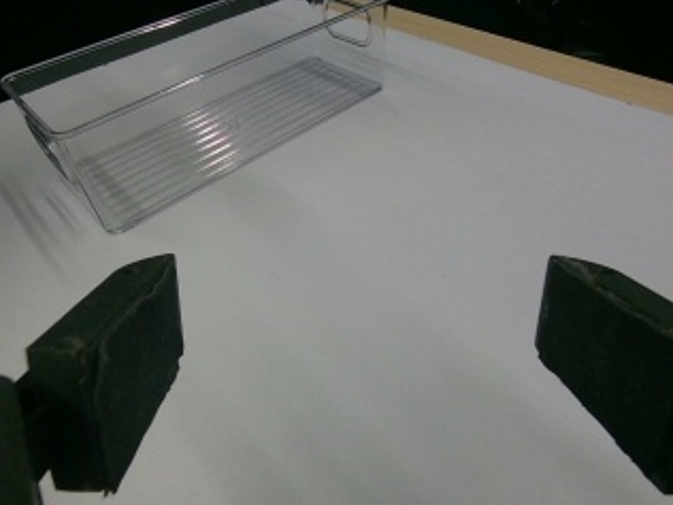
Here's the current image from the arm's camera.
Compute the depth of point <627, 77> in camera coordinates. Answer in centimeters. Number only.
42.8
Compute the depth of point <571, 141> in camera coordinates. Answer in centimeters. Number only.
32.8
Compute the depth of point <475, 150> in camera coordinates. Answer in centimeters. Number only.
32.7
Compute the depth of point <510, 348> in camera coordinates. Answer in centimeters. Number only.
21.8
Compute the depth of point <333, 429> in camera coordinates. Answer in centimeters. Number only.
19.4
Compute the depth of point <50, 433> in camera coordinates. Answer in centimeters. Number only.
6.2
